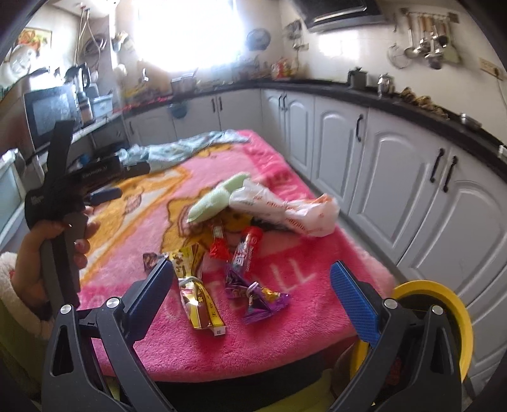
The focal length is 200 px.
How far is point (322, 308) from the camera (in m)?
0.20
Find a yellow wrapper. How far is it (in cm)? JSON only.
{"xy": [199, 306], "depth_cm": 19.5}
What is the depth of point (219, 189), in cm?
32.2
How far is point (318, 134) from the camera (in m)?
1.03
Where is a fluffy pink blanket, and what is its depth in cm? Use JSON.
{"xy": [145, 221], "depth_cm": 36.5}
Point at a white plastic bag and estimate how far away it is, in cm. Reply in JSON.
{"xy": [307, 216], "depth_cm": 26.3}
